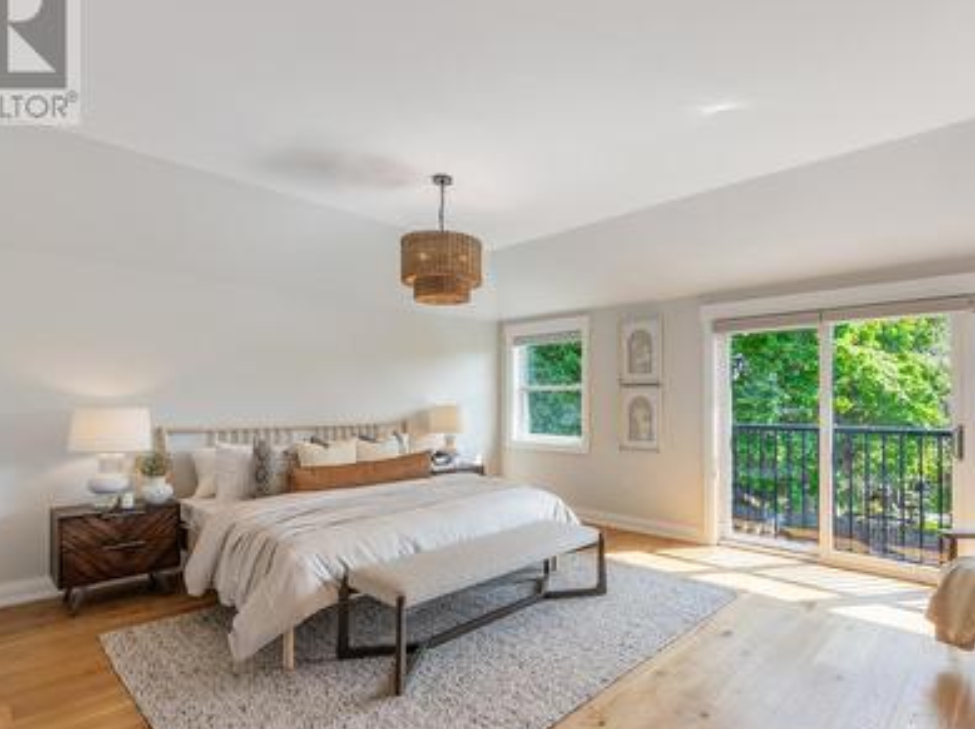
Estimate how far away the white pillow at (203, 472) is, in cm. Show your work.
Endpoints: (203, 447), (203, 499)
True span ≈ 34.7 cm
Span in the image = 499 - 447 = 52 px
Focal length ≈ 530 px
Distance = focal length · true span / span in the image = 530 · 34.7 / 52 = 353.7 cm
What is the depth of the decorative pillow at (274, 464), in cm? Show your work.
Endpoints: (271, 440), (271, 496)
True span ≈ 37.3 cm
Span in the image = 496 - 440 = 56 px
Distance = focal length · true span / span in the image = 530 · 37.3 / 56 = 353.0 cm
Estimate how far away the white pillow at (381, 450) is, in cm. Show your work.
Endpoints: (356, 451), (401, 446)
True span ≈ 34.9 cm
Span in the image = √((401 - 356)² + (451 - 446)²) = 45 px
Distance = focal length · true span / span in the image = 530 · 34.9 / 45 = 411.0 cm
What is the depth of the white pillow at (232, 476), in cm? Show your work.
Endpoints: (234, 444), (234, 501)
True span ≈ 37.4 cm
Span in the image = 501 - 444 = 57 px
Distance = focal length · true span / span in the image = 530 · 37.4 / 57 = 347.8 cm
